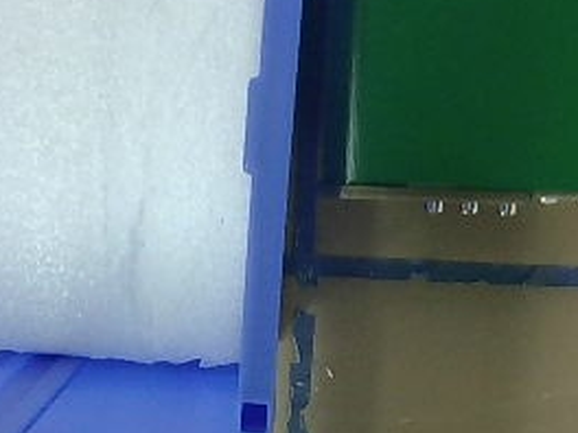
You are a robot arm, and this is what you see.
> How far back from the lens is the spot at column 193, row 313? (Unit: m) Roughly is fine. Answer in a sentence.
From the lens, the spot at column 193, row 313 is about 0.43 metres away.
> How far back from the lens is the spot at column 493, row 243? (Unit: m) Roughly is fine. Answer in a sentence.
From the lens, the spot at column 493, row 243 is about 0.46 metres away.
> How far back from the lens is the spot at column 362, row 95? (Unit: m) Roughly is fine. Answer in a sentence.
From the lens, the spot at column 362, row 95 is about 0.39 metres away.
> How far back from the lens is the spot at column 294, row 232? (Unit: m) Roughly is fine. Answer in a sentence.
From the lens, the spot at column 294, row 232 is about 0.46 metres away.
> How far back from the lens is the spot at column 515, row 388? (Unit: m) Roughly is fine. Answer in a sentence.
From the lens, the spot at column 515, row 388 is about 0.47 metres away.
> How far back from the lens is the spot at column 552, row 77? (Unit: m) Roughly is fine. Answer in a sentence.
From the lens, the spot at column 552, row 77 is about 0.38 metres away.
